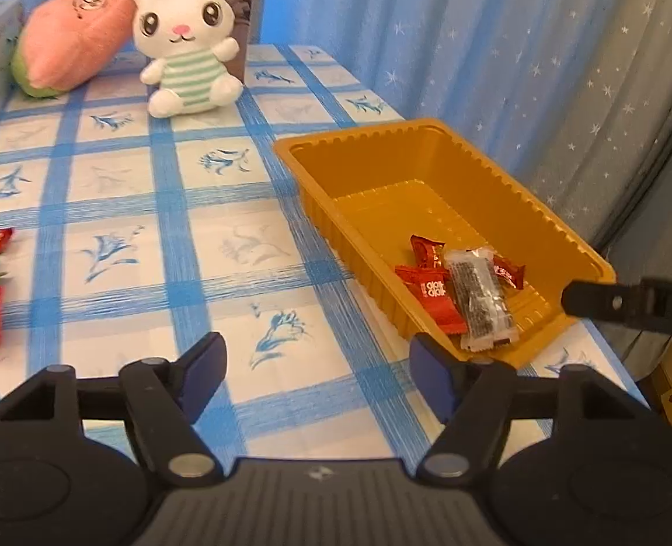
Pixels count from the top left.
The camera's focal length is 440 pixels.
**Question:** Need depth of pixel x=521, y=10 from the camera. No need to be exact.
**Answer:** 75 cm

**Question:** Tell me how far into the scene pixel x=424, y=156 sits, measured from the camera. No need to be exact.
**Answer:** 48 cm

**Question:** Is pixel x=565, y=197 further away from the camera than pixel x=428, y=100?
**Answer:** yes

